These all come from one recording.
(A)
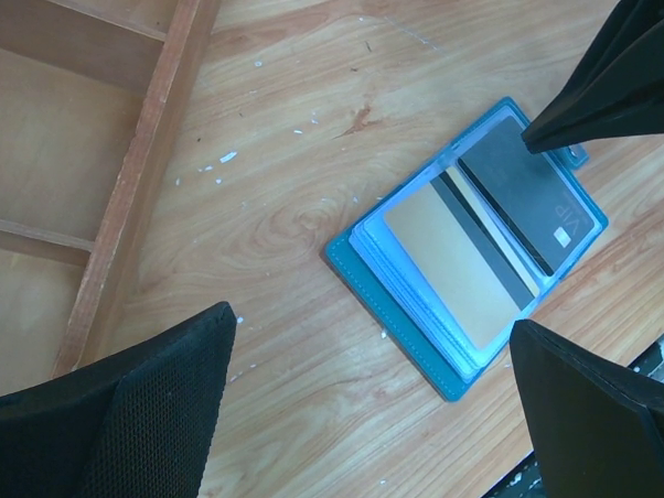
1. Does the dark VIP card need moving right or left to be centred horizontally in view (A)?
Left
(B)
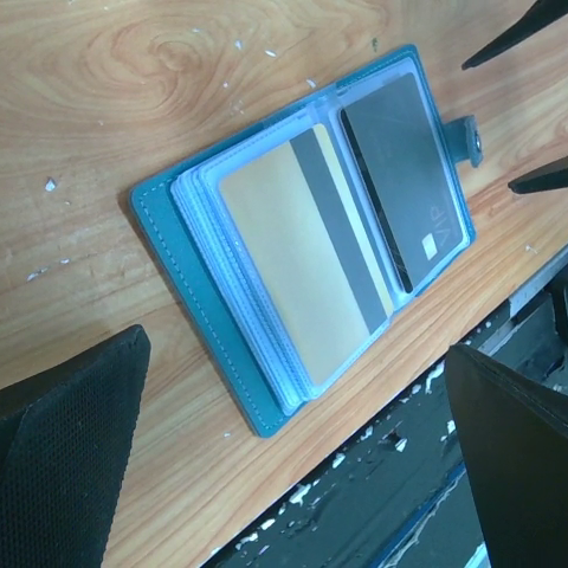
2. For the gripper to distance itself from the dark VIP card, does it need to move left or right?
Left
